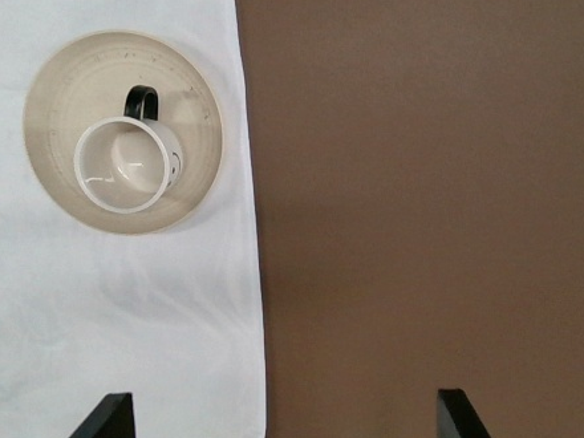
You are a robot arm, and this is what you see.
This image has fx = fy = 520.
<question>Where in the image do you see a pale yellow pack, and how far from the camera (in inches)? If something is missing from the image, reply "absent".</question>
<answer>absent</answer>
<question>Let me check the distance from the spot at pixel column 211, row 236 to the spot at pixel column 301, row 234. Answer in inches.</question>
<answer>~4.2 inches</answer>
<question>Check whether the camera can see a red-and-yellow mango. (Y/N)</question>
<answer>N.</answer>
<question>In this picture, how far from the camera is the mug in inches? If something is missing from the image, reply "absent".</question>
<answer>Looks like 23.8 inches.</answer>
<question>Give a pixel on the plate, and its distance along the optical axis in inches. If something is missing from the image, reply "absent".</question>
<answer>column 67, row 106, 23.4 inches</answer>
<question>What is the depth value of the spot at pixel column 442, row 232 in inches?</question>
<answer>23.6 inches.</answer>
